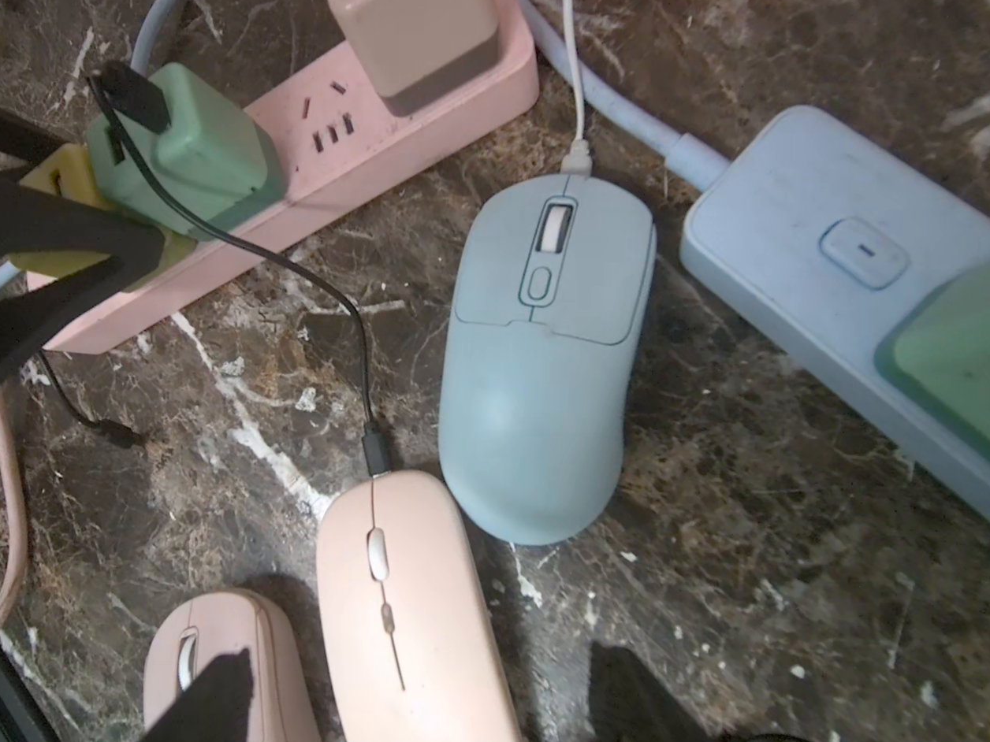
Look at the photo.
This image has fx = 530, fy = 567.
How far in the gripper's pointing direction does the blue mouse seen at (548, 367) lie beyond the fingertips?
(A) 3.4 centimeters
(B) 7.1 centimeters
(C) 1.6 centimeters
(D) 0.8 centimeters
(B) 7.1 centimeters

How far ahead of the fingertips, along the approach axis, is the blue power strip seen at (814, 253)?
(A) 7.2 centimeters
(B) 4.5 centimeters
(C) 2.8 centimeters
(A) 7.2 centimeters

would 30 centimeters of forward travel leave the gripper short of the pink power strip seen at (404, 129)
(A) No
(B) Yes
(A) No

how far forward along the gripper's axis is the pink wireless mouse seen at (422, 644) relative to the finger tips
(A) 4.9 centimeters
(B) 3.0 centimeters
(A) 4.9 centimeters

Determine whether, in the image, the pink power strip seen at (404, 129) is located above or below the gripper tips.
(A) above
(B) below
(A) above

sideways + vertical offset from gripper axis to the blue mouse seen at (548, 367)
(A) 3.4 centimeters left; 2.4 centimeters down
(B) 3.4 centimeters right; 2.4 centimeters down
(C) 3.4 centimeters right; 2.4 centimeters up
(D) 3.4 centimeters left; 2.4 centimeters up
(C) 3.4 centimeters right; 2.4 centimeters up

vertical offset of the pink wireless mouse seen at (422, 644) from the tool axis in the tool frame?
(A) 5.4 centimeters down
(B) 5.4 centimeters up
(A) 5.4 centimeters down

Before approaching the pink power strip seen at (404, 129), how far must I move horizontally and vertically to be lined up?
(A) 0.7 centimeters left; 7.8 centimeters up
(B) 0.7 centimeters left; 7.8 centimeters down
(A) 0.7 centimeters left; 7.8 centimeters up

